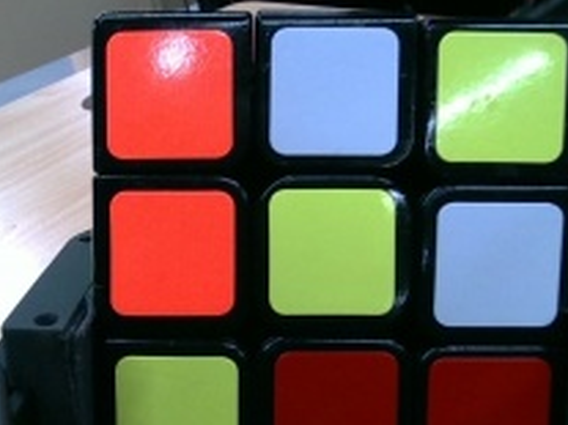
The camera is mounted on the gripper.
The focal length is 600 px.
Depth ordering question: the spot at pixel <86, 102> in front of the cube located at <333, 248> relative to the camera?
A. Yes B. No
B
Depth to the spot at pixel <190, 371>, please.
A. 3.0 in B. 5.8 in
A
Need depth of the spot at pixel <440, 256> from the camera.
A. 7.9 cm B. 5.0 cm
A
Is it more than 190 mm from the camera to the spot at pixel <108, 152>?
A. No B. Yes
A
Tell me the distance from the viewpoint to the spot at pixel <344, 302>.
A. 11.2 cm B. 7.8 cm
B
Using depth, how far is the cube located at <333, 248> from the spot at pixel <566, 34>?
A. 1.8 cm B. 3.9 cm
B
